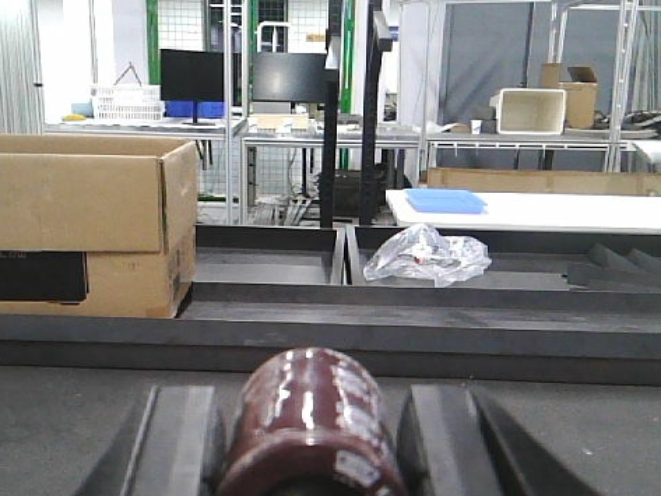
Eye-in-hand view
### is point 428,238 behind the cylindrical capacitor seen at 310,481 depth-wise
Yes.

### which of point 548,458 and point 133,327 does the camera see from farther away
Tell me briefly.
The farther one is point 133,327.

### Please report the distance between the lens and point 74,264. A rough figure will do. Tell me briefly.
Around 92 cm.

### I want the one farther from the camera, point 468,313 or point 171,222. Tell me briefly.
It would be point 468,313.

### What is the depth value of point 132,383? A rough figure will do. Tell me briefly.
It's about 89 cm away.

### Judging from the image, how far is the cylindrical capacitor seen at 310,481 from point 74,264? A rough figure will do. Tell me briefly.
Around 89 cm.

